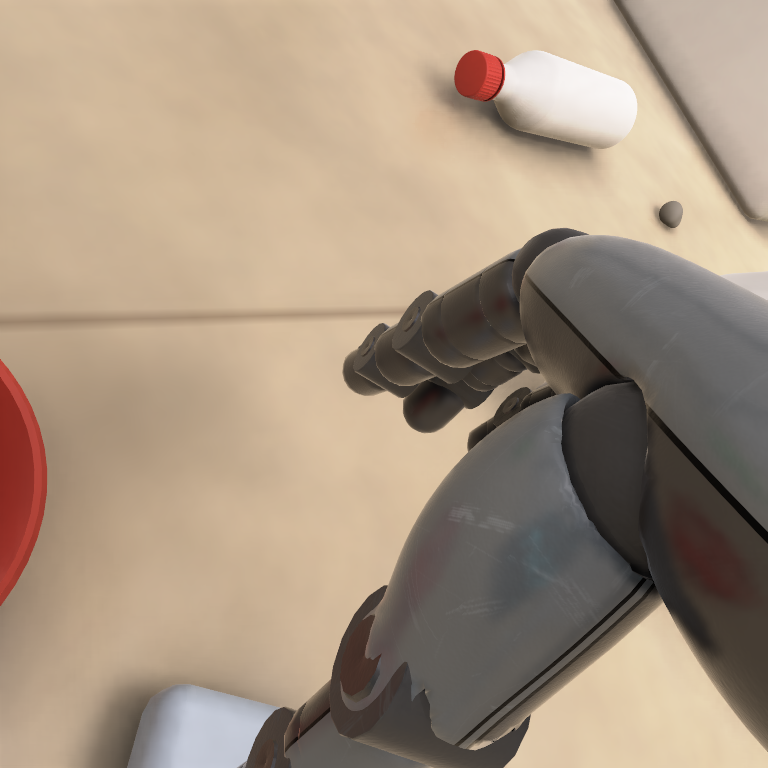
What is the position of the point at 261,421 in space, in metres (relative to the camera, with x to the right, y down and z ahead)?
(-0.049, 0.015, 0.284)

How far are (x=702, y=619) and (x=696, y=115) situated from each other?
34.75 inches

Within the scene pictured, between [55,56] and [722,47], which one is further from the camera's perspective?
[722,47]

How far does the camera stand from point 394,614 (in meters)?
0.100

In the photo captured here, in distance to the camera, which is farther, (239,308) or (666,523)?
(239,308)

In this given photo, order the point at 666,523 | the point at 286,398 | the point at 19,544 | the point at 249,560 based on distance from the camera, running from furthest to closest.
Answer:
the point at 286,398, the point at 249,560, the point at 19,544, the point at 666,523

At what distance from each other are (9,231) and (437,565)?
0.232m

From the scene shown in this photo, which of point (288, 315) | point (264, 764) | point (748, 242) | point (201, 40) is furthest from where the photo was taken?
point (748, 242)

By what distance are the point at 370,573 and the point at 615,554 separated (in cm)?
20.9

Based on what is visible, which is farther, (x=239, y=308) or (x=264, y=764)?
(x=239, y=308)

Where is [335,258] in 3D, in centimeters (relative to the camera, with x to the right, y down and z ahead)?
(-2.4, -6.3, 35.6)

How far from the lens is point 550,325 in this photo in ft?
0.361

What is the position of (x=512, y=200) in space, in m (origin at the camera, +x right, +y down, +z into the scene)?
(0.089, -0.127, 0.493)

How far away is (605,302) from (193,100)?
0.305 m

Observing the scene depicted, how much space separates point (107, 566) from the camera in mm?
224

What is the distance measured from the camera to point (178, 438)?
0.850 ft

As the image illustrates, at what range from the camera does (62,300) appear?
0.845 ft

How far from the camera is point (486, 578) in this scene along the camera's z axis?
0.288 feet

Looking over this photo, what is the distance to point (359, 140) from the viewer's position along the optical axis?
417mm

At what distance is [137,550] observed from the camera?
232 mm

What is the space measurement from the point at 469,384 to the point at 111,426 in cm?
12.6

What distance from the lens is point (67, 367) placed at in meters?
0.247

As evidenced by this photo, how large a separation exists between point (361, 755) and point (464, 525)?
0.140 feet
